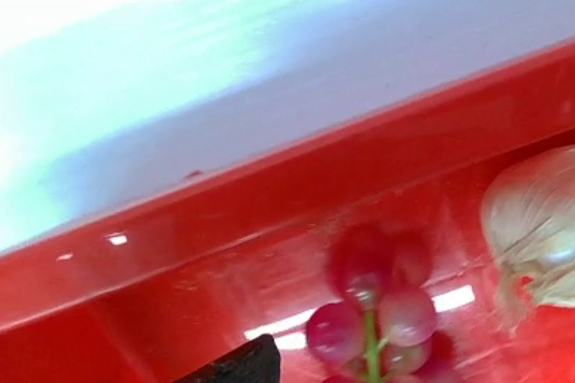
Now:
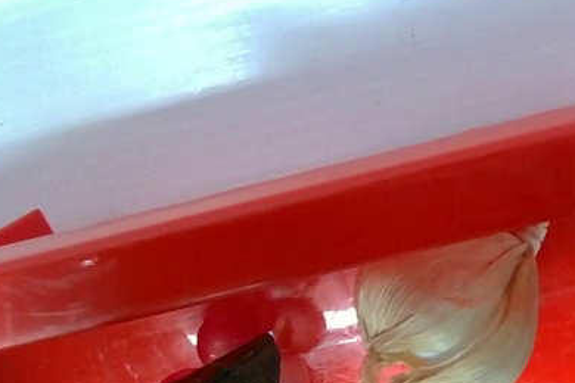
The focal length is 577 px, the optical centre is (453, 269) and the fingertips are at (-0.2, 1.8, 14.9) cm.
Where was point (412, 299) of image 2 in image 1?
[548, 203]
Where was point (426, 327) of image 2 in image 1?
[563, 226]
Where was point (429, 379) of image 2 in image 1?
[566, 276]
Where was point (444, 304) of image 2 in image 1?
out of view
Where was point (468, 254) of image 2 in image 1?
out of view
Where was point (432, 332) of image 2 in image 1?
[569, 229]
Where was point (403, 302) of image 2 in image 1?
[539, 207]
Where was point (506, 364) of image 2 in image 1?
out of view
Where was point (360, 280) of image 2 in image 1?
[488, 198]
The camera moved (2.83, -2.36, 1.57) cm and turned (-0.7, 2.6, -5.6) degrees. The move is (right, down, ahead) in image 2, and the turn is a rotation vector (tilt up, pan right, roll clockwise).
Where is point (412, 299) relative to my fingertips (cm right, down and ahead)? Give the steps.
In image 1: (548, 203)
Lens distortion: small
Without the rotation = (548, 203) rotated by (0.7, -2.6, 5.6) degrees = (528, 205)
Parallax in x = 528 - 412 = 116 px
Pixels from centre = 528 - 453 = 75 px
Depth = (focal length · move right - pixels from centre · move ahead) / parallax = (577 · 2.83 - 75 · 1.57) / 116 = (1632.91 - 117.75) / 116 = 1515.16 / 116 = 13.1 cm
Right of the camera = (x - centre x) · depth / focal length = (412 - 453) · 13.1 / 577 = -0.9 cm
Down from the camera = (y - centre y) · depth / focal length = (299 - 269) · 13.1 / 577 = 0.7 cm
Offset = (right, down, depth) - fingertips = (-0.9, 0.7, 13.1) - (-0.2, 1.8, 14.9) = (-0.7, -1.1, -1.8) cm
Would closing now pinch that exact spot? no
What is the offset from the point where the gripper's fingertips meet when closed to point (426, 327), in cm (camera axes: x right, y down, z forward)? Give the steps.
In image 1: (563, 226)
Lens distortion: small
Without the rotation = (563, 226) rotated by (0.7, -2.6, 5.6) degrees = (540, 229)
Parallax in x = 540 - 426 = 114 px
Pixels from centre = 540 - 453 = 87 px
Depth = (focal length · move right - pixels from centre · move ahead) / parallax = (577 · 2.83 - 87 · 1.57) / 114 = (1632.91 - 136.59) / 114 = 1496.32 / 114 = 13.1 cm
Right of the camera = (x - centre x) · depth / focal length = (426 - 453) · 13.1 / 577 = -0.6 cm
Down from the camera = (y - centre y) · depth / focal length = (327 - 269) · 13.1 / 577 = 1.3 cm
Offset = (right, down, depth) - fingertips = (-0.6, 1.3, 13.1) - (-0.2, 1.8, 14.9) = (-0.4, -0.5, -1.8) cm
Would closing now pinch that exact spot? maybe
